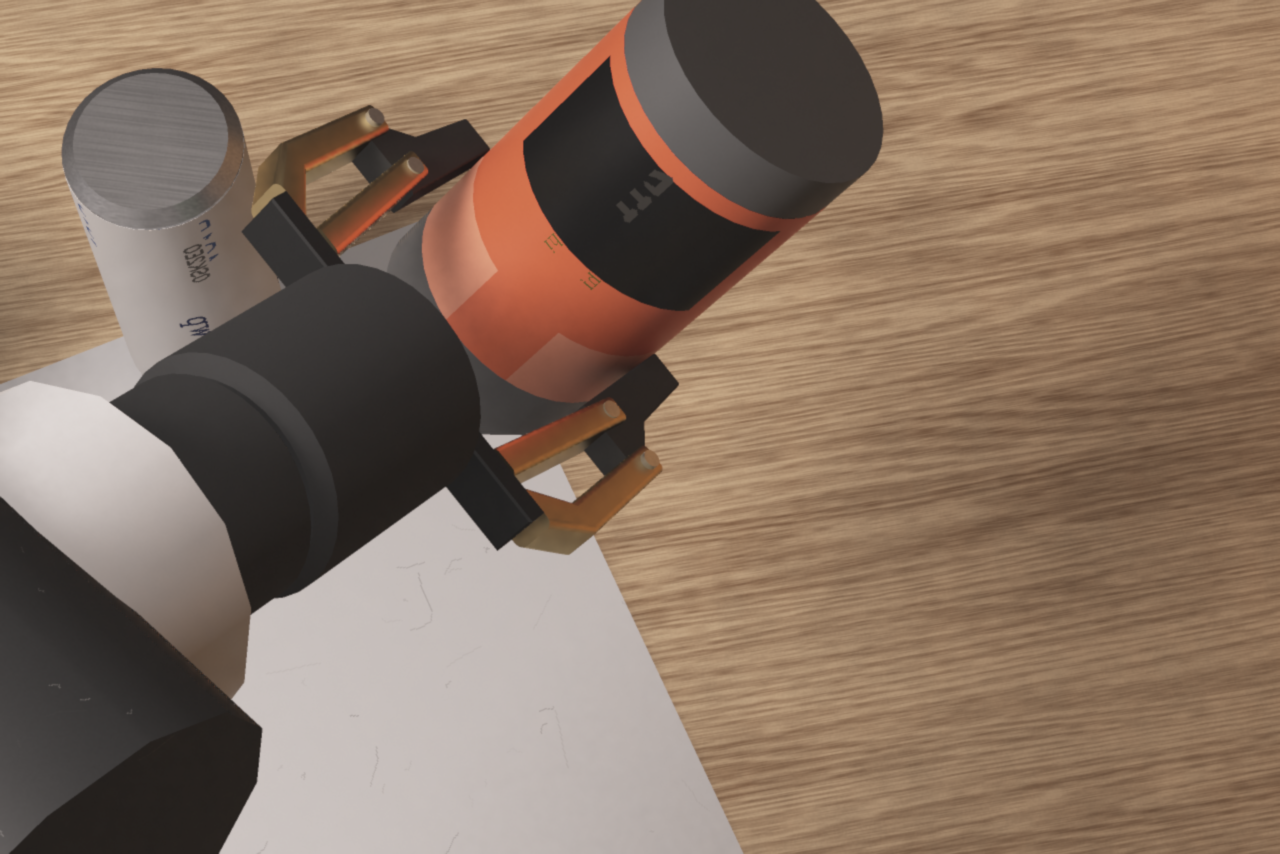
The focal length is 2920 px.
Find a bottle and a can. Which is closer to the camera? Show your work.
Bottle: pixel (640, 195), depth ≈ 66.2 cm
Can: pixel (166, 207), depth ≈ 83.8 cm
Comparison: 66.2 < 83.8
Answer: bottle
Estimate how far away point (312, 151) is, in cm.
67.4
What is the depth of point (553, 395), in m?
0.71
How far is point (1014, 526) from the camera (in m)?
0.95
